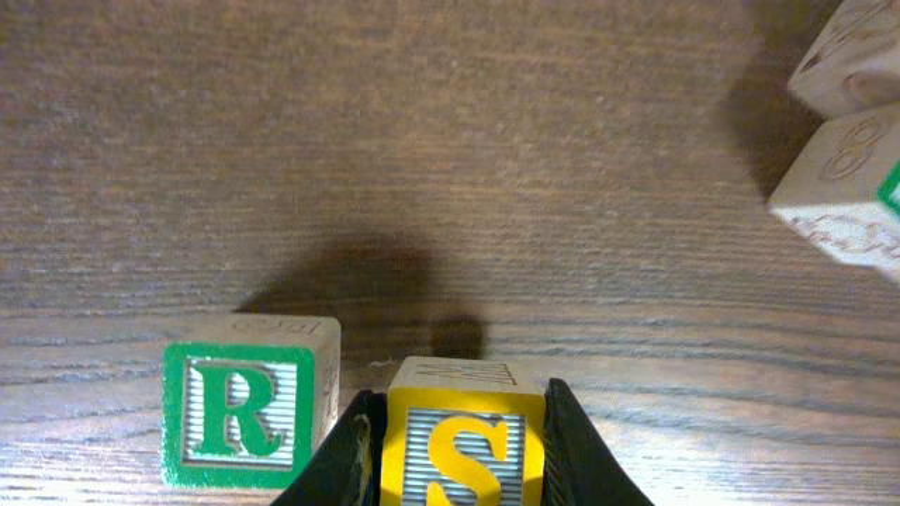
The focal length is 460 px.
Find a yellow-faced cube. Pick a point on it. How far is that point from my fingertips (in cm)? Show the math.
Where the fingertips would meet: pixel (445, 415), depth ≈ 9.5 cm
Yellow-faced cube: pixel (464, 447), depth ≈ 8.0 cm
Ahead = object depth − fingertip depth = 8.0 − 9.5 = -1.5 cm
Right of the fingertips ≈ 0.4 cm
Down from the fingertips ≈ 0.0 cm
Distance = √(ahead² + right² + down²) = √((-1.5)² + 0.4² + 0.0²) = 1.6 cm
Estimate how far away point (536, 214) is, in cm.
12.5
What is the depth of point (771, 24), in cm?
12.6
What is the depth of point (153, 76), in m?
0.12
